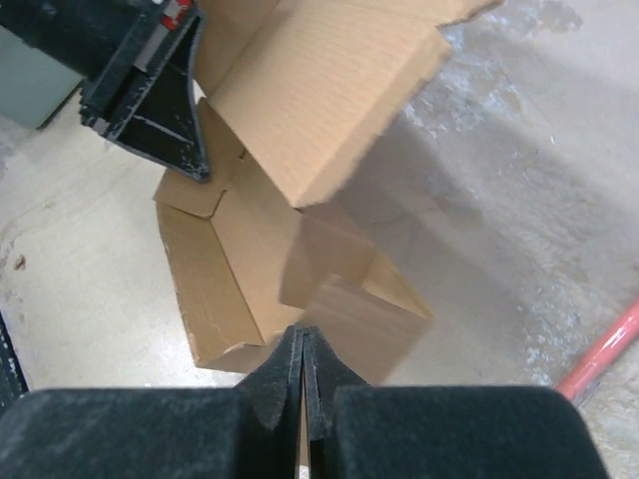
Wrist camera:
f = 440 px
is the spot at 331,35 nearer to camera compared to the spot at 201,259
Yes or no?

yes

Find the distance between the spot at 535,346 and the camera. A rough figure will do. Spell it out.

ten inches

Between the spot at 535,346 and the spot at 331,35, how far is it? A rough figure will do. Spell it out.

eight inches

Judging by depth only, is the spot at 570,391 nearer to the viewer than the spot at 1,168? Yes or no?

yes

